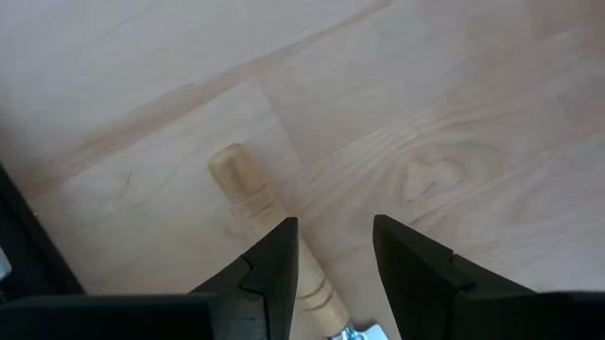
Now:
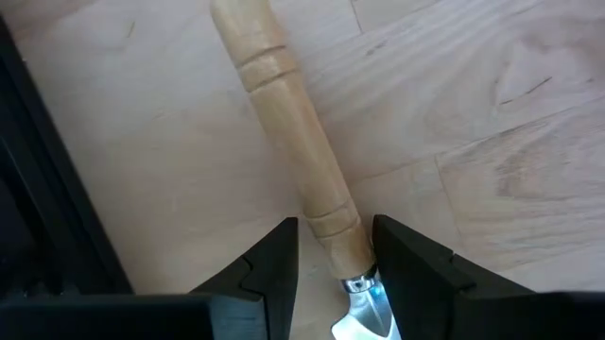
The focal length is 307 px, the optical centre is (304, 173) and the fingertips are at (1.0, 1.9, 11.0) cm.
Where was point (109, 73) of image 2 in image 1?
[109, 215]
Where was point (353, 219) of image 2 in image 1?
[330, 292]
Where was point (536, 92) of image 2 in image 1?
[428, 192]
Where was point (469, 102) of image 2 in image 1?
[387, 204]
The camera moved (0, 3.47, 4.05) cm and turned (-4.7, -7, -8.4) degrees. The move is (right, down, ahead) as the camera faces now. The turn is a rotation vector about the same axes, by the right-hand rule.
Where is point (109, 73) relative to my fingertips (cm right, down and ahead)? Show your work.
In image 1: (109, 215)
Lens distortion: small
Without the rotation = (109, 215) rotated by (4.7, 7, 8.4) degrees = (157, 164)
Disparity in y = 164 - 73 = 91 px
Pixels from centre = 164 - 173 = -9 px
Depth = (focal length × move down - pixels from centre × move ahead) / disparity = (307 × 3.47 - (-9) × 4.05) / 91 = (1065.29 - (-36.45)) / 91 = 1101.74 / 91 = 12.1 cm
Right of the camera ≈ -7.8 cm
Down from the camera ≈ -4.0 cm
Offset = (right, down, depth) - fingertips = (-7.8, -4.0, 12.1) - (1.0, 1.9, 11.0) = (-8.8, -5.9, 1.1) cm
Between the fingers? no
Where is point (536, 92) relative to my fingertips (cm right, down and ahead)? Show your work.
In image 1: (428, 192)
Lens distortion: small
Without the rotation = (428, 192) rotated by (4.7, 7, 8.4) degrees = (471, 189)
Disparity in y = 189 - 92 = 97 px
Pixels from centre = 189 - 173 = 16 px
Depth = (focal length × move down - pixels from centre × move ahead) / disparity = (307 × 3.47 - 16 × 4.05) / 97 = (1065.29 - 64.8) / 97 = 1000.49 / 97 = 10.3 cm
Right of the camera ≈ 7.9 cm
Down from the camera ≈ -2.8 cm
Offset = (right, down, depth) - fingertips = (7.9, -2.8, 10.3) - (1.0, 1.9, 11.0) = (6.9, -4.7, -0.7) cm
Between the fingers? no
